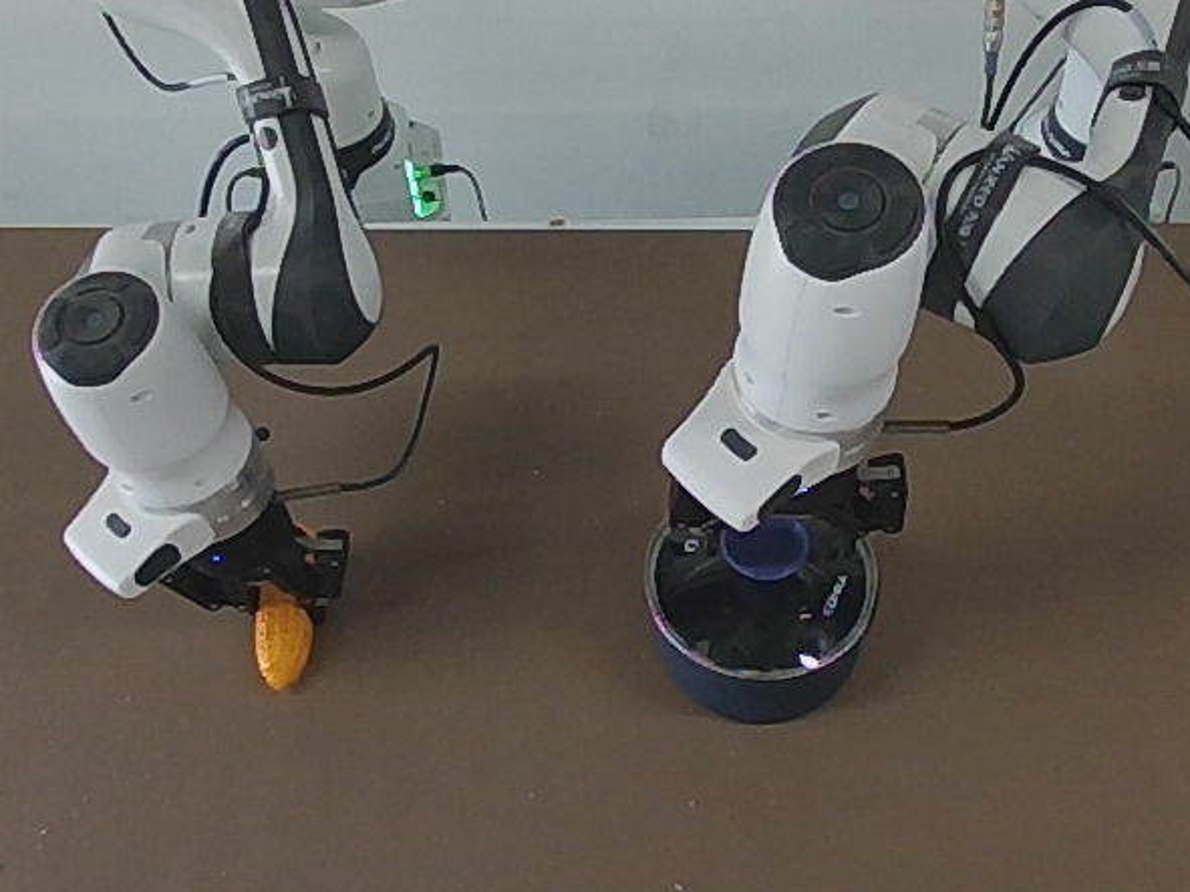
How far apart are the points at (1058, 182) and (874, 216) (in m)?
0.116
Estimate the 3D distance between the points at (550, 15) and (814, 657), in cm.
121.0
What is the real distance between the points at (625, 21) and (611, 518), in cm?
99.8
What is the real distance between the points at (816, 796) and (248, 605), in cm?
45.0
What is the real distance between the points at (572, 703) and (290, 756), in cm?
20.9
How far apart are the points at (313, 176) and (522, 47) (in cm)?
111.9
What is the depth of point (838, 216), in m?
0.549
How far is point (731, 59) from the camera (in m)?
1.834
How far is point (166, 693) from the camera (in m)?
0.940
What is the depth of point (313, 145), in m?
0.762
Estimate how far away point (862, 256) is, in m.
0.545
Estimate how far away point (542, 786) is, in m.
0.901
